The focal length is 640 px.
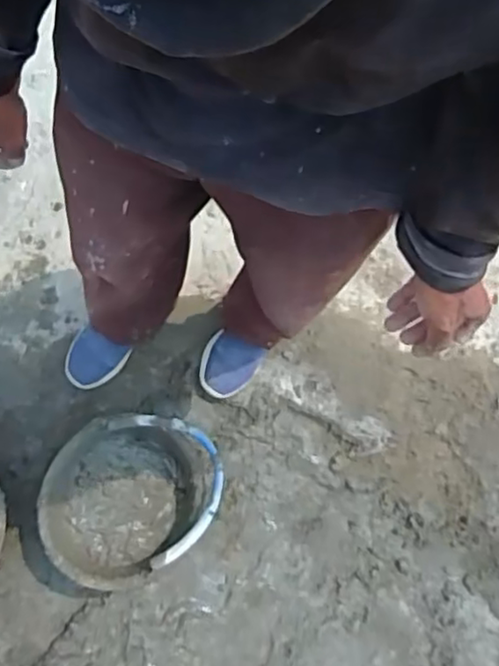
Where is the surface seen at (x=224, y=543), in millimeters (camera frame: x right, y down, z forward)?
(-59, 381, 1335)

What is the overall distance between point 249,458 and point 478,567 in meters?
0.460

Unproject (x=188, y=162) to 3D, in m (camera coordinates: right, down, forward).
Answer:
(-0.060, -0.168, 0.591)

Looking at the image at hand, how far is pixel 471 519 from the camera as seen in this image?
1.377 meters

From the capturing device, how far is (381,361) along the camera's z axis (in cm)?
141.8

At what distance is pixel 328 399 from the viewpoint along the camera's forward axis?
1387mm

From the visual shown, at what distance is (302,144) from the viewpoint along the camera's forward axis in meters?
0.548

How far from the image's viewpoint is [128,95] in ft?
1.799

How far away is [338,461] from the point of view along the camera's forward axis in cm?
137.2

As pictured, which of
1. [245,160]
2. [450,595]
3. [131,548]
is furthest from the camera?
[450,595]

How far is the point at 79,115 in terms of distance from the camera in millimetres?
606

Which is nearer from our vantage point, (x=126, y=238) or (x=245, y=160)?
(x=245, y=160)

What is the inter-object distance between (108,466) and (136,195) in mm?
650

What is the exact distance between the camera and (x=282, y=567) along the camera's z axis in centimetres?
135.0

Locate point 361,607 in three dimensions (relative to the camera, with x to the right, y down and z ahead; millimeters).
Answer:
(194, 485, 1354)

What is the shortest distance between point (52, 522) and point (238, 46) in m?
1.025

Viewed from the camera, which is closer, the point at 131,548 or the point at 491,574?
the point at 131,548

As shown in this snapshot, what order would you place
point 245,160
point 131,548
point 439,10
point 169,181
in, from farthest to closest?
point 131,548 > point 169,181 > point 245,160 > point 439,10

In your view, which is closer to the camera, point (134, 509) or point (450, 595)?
point (134, 509)

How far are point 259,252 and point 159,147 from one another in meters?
0.230

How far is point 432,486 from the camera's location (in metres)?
1.387

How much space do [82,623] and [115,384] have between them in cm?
41.2

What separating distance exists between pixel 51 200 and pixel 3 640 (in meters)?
0.847
